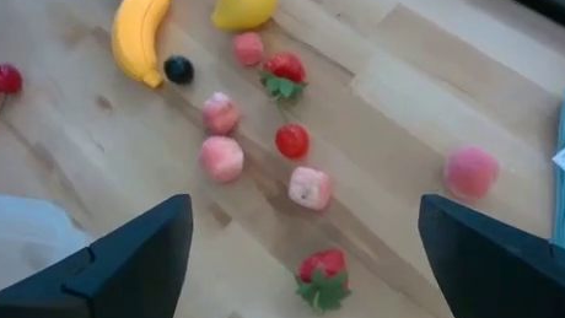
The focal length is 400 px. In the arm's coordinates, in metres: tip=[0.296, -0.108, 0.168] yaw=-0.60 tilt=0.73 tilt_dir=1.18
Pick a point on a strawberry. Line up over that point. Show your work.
Strawberry: at (321, 275)
Where the gripper would land: (340, 255)
Offset right in the image ~ -0.012 m
Offset up in the image ~ -0.013 m
Image right, in the arm's axes = (cos(yaw), sin(yaw)) = (cos(-0.60), sin(-0.60)) = (0.825, -0.565)
Image up, in the arm's axes = (-sin(yaw), cos(yaw)) = (0.565, 0.825)
Move = offset right * image right + offset up * image up = -0.012 * (0.825, -0.565) + (-0.013) * (0.565, 0.825) = (-0.017, -0.004) m
Goal = tip + move = (0.296, -0.108) + (-0.017, -0.004) = (0.279, -0.112) m
Distance to move = sqrt((-0.017)**2 + (-0.004)**2) = 0.017 m
Lined up already (within 0.02 m)? 0.017 < 0.02, so yes
